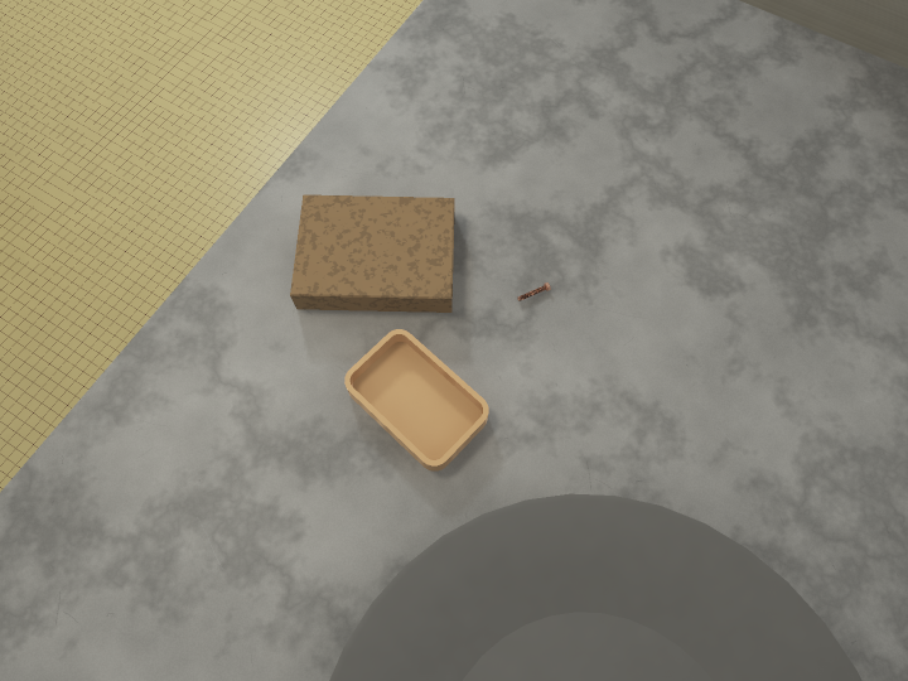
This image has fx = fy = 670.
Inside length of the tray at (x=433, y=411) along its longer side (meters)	0.067
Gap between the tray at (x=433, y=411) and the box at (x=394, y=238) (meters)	0.017
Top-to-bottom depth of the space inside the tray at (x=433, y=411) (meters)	0.011
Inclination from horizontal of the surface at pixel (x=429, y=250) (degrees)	0
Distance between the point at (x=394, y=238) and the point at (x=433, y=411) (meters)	0.104
